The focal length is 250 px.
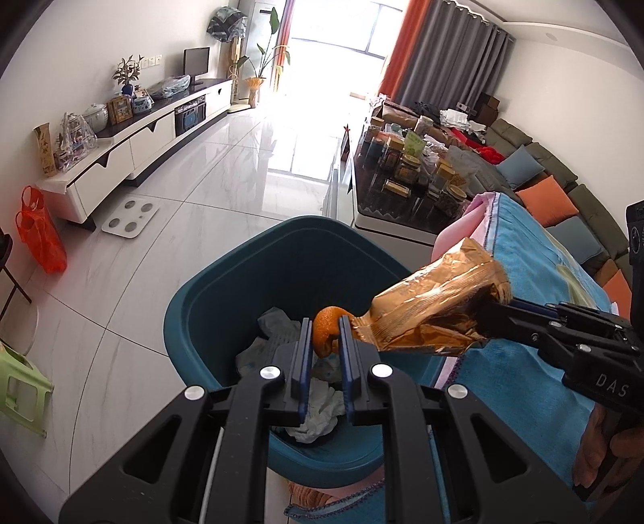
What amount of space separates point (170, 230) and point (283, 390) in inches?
46.08

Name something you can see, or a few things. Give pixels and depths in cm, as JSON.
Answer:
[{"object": "teal bin", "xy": [226, 282], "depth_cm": 19.9}]

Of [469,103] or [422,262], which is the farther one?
[469,103]

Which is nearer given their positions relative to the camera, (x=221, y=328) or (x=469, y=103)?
(x=221, y=328)

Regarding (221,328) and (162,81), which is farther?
(162,81)

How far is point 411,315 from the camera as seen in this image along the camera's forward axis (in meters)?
0.12

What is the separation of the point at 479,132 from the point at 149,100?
3047 millimetres

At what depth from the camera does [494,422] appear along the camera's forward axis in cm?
4.5

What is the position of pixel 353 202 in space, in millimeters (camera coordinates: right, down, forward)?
(95, -186, 794)

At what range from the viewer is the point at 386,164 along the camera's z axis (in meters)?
0.93

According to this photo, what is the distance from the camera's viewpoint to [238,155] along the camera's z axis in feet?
5.19

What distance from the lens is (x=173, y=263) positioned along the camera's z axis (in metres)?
0.88

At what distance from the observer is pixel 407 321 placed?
0.388 feet

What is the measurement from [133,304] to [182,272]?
0.25m

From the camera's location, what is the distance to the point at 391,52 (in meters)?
2.21

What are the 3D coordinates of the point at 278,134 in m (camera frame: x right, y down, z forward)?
(-0.413, -1.103, 1.968)

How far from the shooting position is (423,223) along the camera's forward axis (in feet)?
2.55

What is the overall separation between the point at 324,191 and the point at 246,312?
52.99 inches
